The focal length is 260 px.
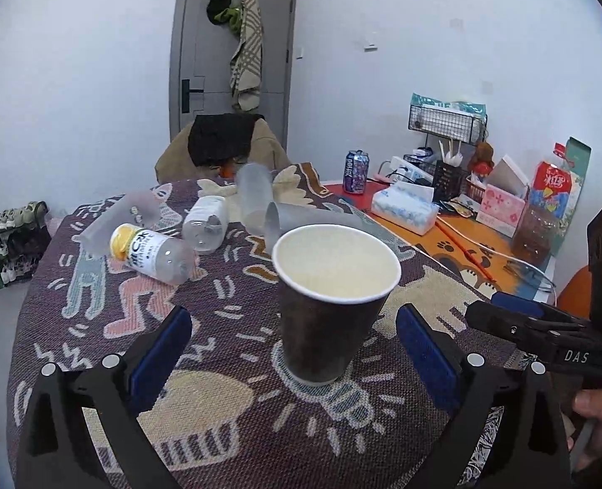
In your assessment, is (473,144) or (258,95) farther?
(258,95)

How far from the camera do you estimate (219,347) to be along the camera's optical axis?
0.246m

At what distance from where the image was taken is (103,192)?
1372mm

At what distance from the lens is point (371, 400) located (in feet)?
0.680

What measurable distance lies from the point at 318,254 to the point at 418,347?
0.121 metres

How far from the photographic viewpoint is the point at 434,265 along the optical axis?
1.299ft

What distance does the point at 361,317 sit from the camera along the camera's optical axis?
0.494 ft

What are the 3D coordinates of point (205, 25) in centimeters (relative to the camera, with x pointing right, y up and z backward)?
(-62.4, 144.8, -114.5)

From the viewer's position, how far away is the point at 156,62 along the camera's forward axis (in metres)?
1.144

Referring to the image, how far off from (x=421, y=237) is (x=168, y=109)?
1658 mm

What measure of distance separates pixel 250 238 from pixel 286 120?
66.99 inches

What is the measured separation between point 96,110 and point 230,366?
1.785 m

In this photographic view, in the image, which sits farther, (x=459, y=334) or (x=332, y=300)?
(x=459, y=334)

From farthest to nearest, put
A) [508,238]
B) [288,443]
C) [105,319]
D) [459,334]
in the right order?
[508,238], [459,334], [105,319], [288,443]

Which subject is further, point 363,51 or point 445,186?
point 363,51

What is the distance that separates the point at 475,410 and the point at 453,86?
1089mm

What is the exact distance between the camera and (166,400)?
0.591 feet

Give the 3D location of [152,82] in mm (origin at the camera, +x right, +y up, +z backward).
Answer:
(-952, 1035, -1206)

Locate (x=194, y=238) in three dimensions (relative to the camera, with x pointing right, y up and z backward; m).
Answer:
(-0.161, 0.008, -0.365)

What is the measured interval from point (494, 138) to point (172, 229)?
1.015 meters

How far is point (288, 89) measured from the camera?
1709mm

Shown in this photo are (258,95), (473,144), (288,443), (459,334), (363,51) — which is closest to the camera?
(288,443)

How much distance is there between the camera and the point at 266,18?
130.6 centimetres
